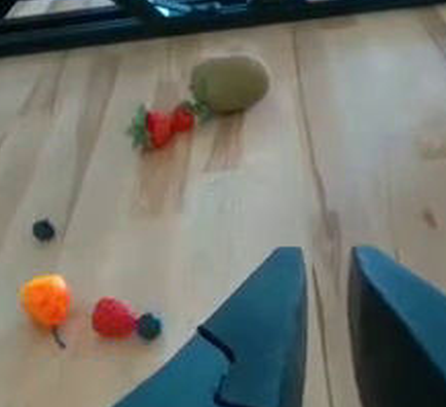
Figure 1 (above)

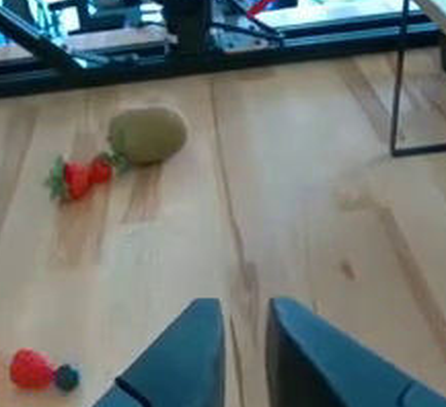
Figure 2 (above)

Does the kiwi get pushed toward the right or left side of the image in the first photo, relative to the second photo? Right
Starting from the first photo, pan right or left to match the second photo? Right
